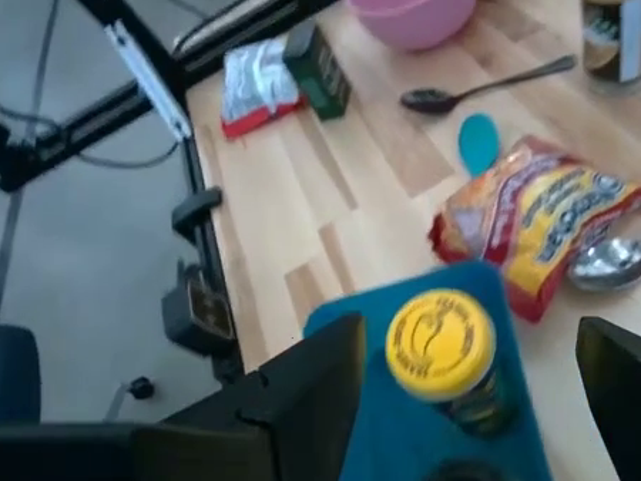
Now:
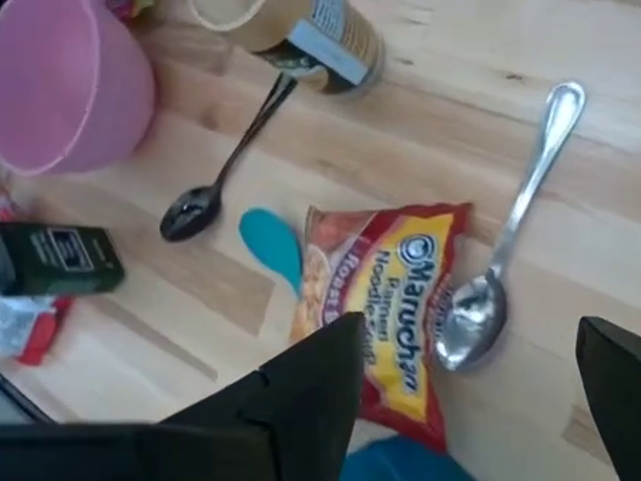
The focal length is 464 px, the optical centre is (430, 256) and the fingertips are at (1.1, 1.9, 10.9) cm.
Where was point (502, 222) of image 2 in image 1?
out of view
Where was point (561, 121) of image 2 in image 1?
out of view
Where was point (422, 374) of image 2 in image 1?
[559, 255]
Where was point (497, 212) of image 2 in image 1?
out of view
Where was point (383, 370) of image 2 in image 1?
[531, 237]
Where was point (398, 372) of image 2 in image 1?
[542, 243]
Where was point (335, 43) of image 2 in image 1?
[640, 34]
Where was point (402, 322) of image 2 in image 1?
[571, 209]
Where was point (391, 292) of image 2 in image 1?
[572, 191]
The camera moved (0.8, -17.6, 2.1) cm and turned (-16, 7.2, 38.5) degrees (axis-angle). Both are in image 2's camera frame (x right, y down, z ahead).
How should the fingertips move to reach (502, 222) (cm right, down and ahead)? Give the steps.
In image 1: out of view, so can't triangulate
Depth by eye ≈ 28.4 cm
Right of the camera = (x - centre x) * depth / focal length = (502 - 430) * 28.4 / 464 = 4.4 cm
Down from the camera = (y - centre y) * depth / focal length = (222 - 256) * 28.4 / 464 = -2.1 cm
From the fingertips = (right, down, depth) - fingertips = (4.4, -2.1, 28.4) - (1.1, 1.9, 10.9) = (3.3, -4.0, 17.5) cm
Would the fingertips close on that exact spot? no
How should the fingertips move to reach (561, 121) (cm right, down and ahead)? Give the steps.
In image 1: out of view, so can't triangulate
Depth by eye ≈ 27.1 cm
Right of the camera = (x - centre x) * depth / focal length = (561 - 430) * 27.1 / 464 = 7.7 cm
Down from the camera = (y - centre y) * depth / focal length = (121 - 256) * 27.1 / 464 = -7.9 cm
From the fingertips = (right, down, depth) - fingertips = (7.7, -7.9, 27.1) - (1.1, 1.9, 10.9) = (6.6, -9.8, 16.2) cm
Would the fingertips close on that exact spot? no
